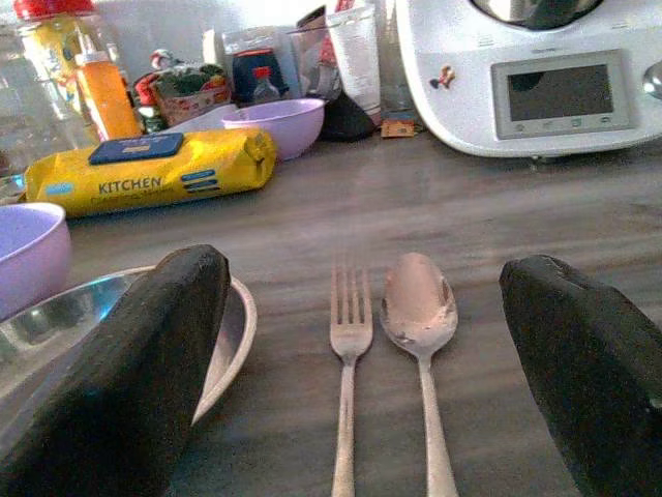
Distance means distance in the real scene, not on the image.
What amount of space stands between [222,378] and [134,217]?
1.046 ft

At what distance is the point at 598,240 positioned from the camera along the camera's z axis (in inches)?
10.55

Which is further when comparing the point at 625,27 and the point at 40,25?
the point at 40,25

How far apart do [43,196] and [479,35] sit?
18.21 inches

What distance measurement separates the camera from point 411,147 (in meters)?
0.514

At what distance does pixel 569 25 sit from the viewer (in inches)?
15.87

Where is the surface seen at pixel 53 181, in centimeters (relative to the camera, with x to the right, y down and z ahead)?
(-27.6, -6.0, 41.6)

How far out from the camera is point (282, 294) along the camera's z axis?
262 millimetres

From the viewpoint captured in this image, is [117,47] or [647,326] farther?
[117,47]

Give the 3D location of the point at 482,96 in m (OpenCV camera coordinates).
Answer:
(0.147, -0.140, 0.406)

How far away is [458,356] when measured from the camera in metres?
0.196

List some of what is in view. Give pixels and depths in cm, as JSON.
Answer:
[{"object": "fork", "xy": [350, 342], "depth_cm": 21.1}]

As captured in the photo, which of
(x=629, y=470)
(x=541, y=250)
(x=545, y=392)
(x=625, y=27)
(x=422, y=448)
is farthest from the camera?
(x=625, y=27)

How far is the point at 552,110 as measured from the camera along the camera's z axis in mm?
387

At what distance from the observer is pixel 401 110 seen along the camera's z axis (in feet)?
2.107

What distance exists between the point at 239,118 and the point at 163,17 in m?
0.236

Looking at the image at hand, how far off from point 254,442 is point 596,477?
13.4cm

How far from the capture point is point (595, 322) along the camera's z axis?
68 millimetres
